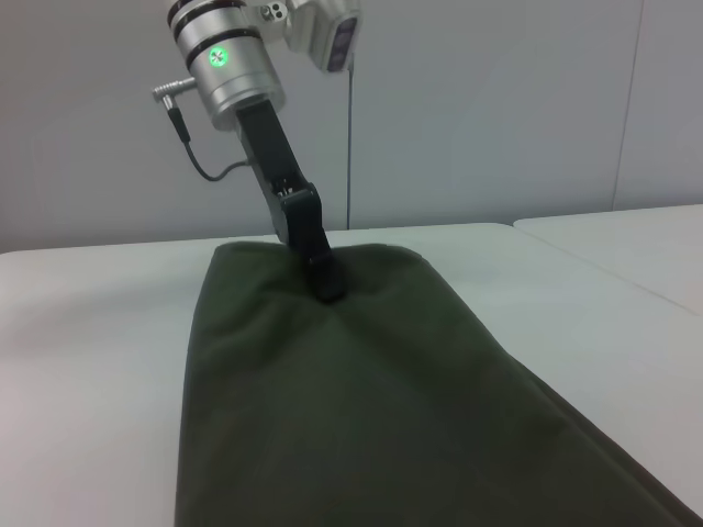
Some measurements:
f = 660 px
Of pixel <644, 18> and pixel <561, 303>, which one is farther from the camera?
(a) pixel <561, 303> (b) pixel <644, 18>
(b)
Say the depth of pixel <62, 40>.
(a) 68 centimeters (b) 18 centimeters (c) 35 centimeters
(a)
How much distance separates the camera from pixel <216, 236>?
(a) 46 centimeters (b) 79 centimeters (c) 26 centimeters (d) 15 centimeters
(b)
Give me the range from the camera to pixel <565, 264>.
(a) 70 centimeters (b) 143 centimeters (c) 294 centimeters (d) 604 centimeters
(a)
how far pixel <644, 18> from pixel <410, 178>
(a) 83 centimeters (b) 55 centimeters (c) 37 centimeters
(c)
